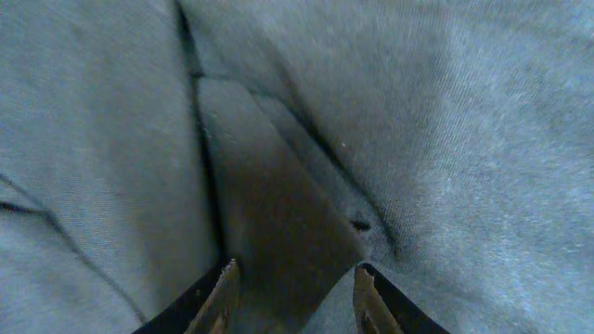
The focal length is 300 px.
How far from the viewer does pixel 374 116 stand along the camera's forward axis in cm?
8.6

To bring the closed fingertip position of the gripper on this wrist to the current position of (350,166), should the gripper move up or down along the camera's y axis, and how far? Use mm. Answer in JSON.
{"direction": "up", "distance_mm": 34}

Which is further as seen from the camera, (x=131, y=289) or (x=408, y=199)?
(x=131, y=289)

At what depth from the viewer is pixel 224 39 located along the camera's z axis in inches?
3.40

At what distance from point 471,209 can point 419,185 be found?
0.02 m

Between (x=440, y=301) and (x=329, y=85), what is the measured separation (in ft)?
0.25

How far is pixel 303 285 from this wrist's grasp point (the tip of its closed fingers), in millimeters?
6

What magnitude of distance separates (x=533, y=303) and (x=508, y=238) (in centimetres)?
2.6

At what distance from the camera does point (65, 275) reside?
11.3 centimetres

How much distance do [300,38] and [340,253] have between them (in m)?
0.06

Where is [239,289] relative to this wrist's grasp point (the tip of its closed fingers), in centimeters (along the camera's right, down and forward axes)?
(-1.9, 0.7, 0.5)

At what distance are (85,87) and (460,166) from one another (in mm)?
118

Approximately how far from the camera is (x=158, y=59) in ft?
0.30

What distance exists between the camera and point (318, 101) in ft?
0.28

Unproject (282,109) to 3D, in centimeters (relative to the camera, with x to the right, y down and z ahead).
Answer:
(-0.5, -1.7, 9.1)

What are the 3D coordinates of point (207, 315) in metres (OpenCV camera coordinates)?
(-0.020, 0.032, 0.065)

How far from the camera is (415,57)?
3.17 inches

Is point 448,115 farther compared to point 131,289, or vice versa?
point 131,289

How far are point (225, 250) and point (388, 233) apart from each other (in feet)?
0.17

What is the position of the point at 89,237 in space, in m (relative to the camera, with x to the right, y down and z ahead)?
(-0.076, 0.025, 0.108)

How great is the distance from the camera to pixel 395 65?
8.2 cm

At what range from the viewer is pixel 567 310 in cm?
9.3

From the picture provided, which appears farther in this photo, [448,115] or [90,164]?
[90,164]

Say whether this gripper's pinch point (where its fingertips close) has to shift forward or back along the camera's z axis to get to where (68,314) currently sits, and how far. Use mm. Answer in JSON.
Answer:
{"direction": "forward", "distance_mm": 22}

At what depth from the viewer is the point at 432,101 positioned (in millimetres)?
82
